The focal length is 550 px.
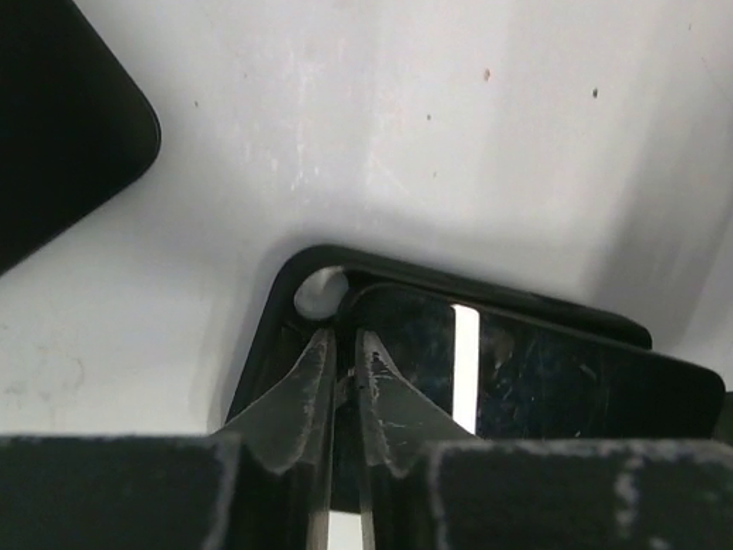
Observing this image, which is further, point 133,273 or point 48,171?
point 133,273

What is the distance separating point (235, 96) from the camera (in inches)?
5.03

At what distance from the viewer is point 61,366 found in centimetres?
13.4

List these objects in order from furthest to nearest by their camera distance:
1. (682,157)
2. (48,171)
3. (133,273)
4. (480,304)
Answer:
(682,157) → (480,304) → (133,273) → (48,171)

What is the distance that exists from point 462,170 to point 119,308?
100 mm

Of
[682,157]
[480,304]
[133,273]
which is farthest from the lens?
[682,157]

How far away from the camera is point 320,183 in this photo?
14.4 centimetres

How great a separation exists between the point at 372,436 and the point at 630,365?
139mm

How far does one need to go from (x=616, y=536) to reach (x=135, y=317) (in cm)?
12.8

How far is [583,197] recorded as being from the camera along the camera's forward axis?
181 mm

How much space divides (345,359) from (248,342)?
0.090 feet

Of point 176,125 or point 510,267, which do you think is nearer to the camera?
point 176,125

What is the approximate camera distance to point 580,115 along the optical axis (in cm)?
16.9

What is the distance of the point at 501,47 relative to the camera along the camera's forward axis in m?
0.151

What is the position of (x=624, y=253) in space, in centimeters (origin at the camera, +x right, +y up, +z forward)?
(9.2, 0.8, 19.9)

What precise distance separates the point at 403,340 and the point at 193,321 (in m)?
0.057

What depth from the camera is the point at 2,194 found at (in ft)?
0.360

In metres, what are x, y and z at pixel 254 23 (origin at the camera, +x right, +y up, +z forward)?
(-0.026, 0.057, 0.124)

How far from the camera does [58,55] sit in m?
0.106

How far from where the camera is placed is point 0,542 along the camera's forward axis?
0.031m

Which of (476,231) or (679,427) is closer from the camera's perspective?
(476,231)

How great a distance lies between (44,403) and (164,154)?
0.070 meters

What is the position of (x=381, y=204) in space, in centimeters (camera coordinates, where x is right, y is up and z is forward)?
(0.4, 2.0, 15.3)
